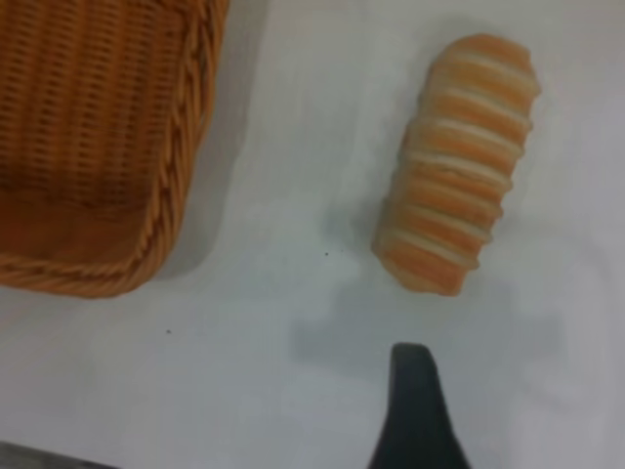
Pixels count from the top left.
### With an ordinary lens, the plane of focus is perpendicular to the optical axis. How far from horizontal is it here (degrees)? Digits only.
2

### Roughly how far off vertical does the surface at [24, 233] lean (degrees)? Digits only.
19

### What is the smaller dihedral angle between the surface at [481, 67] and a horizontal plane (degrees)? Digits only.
5

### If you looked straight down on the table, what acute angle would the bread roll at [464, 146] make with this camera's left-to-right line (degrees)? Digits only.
69

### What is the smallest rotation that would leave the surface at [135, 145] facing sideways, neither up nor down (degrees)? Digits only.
88

